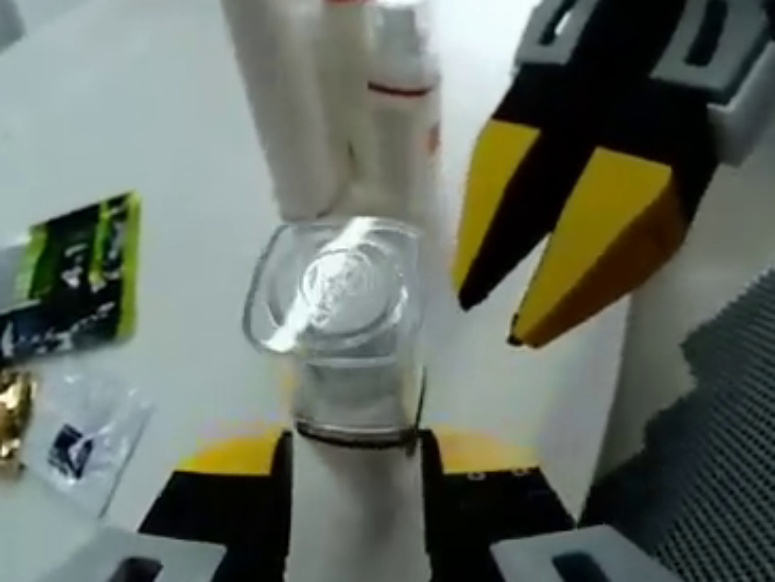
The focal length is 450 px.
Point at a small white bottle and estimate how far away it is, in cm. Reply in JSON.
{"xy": [404, 98], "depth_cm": 18.1}
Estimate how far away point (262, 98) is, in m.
0.16
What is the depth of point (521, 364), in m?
0.18
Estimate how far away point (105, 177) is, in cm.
30.9
